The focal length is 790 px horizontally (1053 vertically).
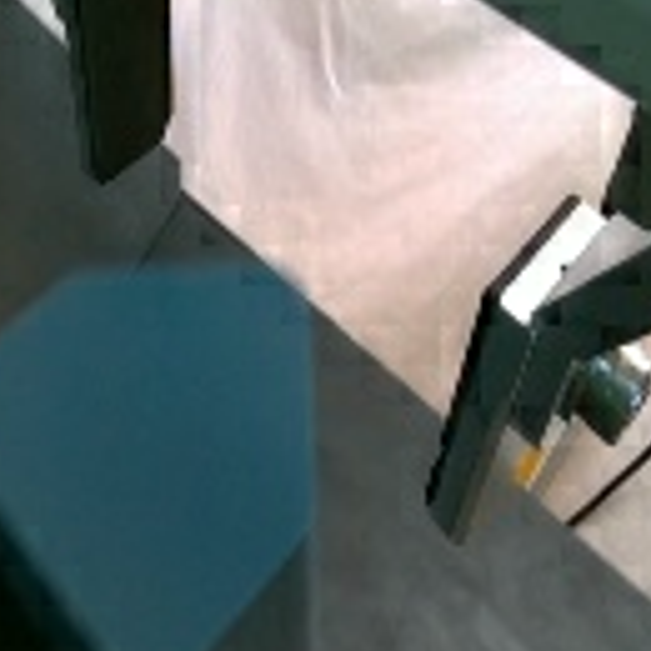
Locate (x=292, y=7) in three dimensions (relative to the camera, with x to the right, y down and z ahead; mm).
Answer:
(-35, -233, 808)

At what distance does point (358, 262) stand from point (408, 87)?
137 mm

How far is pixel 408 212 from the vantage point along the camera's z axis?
68.5 centimetres

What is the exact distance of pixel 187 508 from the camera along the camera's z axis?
0.379ft

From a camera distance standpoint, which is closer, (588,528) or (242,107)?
(588,528)

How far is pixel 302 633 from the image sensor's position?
0.127m

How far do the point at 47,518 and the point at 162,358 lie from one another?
0.029m

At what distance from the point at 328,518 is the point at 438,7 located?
424 millimetres

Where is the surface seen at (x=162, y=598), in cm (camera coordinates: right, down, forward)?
(-2.3, 2.9, 10.7)

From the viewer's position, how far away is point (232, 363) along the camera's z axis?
0.431ft

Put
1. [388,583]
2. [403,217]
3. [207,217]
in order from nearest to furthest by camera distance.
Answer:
[388,583], [207,217], [403,217]

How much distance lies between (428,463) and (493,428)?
38.2 cm

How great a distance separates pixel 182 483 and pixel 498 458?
0.157 ft

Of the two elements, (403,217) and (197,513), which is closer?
(197,513)

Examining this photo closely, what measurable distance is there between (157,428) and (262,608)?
2.9 cm

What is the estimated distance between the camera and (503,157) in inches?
25.93

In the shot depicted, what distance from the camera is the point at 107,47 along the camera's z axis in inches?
5.65

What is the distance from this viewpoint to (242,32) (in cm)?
82.3

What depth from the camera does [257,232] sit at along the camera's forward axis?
0.753m

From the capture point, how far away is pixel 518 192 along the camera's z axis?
0.638 metres

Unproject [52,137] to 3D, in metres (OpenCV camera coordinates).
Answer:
(-0.182, -0.094, 0.517)

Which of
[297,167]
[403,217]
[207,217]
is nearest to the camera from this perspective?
[207,217]

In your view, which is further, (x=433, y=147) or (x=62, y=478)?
(x=433, y=147)
